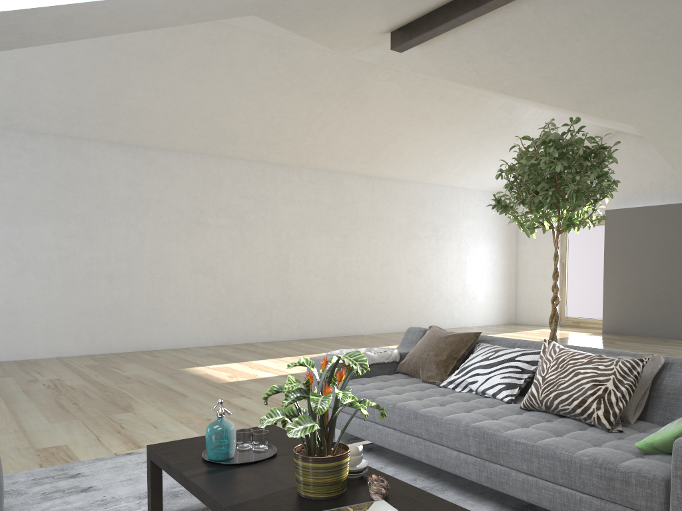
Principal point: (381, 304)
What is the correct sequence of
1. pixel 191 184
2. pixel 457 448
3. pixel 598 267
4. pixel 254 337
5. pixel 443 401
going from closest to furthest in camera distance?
pixel 457 448 → pixel 443 401 → pixel 191 184 → pixel 254 337 → pixel 598 267

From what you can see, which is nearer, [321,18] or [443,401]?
[443,401]

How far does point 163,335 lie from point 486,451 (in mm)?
6694

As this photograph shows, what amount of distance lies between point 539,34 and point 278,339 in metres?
5.74

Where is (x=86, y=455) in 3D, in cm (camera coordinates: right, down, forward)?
(-173, 88, 346)

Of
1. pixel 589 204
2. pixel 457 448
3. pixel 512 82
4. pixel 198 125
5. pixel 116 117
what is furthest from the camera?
pixel 198 125

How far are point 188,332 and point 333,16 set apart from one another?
520cm

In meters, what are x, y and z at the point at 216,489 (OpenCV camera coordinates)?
(-0.57, 0.63, 2.03)

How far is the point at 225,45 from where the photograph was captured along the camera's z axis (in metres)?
6.50

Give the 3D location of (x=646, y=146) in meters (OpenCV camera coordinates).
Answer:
(4.66, -2.80, 10.42)

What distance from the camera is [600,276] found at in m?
11.4

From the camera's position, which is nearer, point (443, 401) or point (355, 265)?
point (443, 401)

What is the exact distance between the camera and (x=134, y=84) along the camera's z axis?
678cm

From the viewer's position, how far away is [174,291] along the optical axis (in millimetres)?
8314

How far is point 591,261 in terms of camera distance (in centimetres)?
1159

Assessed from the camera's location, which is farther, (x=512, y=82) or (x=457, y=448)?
(x=512, y=82)

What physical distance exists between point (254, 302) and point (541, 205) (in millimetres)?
6273

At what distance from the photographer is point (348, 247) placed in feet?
33.1

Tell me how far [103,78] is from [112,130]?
101 centimetres

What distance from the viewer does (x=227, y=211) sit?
8735mm

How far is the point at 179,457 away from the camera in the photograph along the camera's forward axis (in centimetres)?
238

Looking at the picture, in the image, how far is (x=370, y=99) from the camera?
26.6ft

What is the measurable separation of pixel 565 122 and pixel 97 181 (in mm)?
7331
